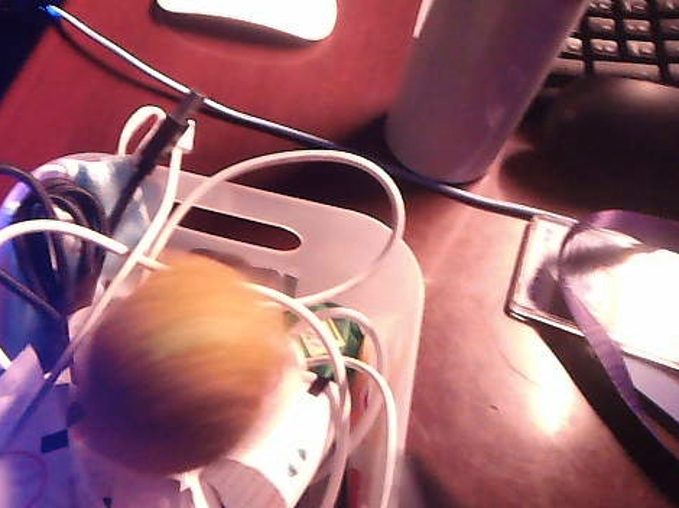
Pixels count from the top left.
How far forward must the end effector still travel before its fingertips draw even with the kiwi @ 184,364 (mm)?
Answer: About 68 mm
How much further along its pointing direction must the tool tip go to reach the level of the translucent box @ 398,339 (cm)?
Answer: About 10.4 cm
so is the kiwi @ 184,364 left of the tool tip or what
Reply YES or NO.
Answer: YES
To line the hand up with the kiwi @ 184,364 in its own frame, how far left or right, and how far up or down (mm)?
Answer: Left by 14 mm and down by 49 mm
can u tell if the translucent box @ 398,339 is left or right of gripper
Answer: Right
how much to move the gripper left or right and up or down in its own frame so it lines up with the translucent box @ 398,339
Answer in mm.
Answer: Right by 53 mm and down by 72 mm
